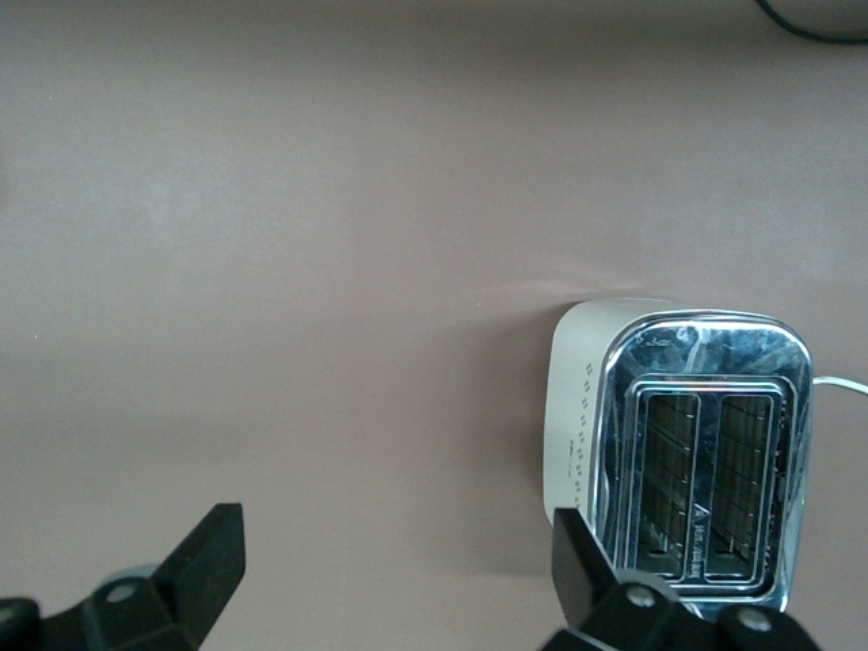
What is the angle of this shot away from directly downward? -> Approximately 6°.
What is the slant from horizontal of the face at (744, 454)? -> Approximately 77°.
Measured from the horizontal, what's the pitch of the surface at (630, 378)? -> Approximately 5°.
